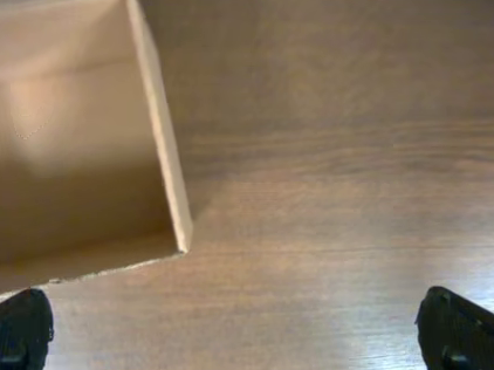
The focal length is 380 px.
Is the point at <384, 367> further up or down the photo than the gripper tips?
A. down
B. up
A
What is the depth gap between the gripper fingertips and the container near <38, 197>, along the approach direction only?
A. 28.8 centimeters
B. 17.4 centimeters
B
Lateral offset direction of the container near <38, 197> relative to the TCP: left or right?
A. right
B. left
B
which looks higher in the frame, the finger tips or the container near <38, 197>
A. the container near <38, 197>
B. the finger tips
A
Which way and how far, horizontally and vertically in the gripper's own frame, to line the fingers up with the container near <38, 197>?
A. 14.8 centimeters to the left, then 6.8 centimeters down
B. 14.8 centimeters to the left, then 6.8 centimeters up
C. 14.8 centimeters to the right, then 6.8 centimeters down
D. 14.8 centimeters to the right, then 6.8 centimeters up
A
